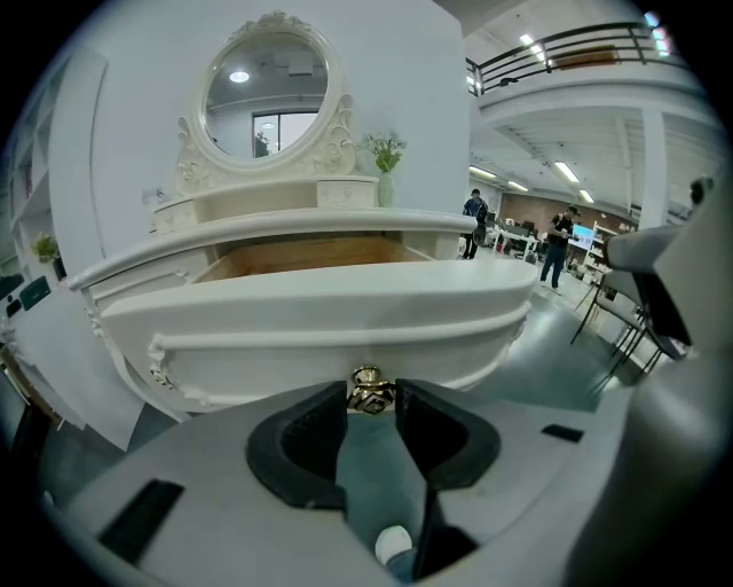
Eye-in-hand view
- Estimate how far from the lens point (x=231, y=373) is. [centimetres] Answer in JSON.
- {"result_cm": 9}
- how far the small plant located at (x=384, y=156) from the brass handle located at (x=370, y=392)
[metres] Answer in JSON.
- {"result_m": 0.64}
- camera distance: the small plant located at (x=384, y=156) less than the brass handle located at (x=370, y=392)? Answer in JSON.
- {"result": false}
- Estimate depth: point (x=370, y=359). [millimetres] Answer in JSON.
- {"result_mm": 98}
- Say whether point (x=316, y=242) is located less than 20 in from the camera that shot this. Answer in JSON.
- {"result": true}
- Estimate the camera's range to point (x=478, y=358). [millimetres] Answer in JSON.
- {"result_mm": 108}
